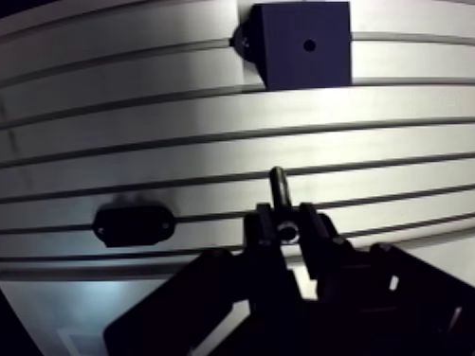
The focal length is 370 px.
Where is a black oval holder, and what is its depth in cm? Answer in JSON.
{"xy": [135, 224], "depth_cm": 42.5}
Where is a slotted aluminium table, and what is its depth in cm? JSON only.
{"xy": [408, 123], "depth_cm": 38.4}
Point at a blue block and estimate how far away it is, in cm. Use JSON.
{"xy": [281, 58], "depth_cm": 28.2}
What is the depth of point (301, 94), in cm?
36.6
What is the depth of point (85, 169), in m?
0.404
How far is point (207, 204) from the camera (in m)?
0.427
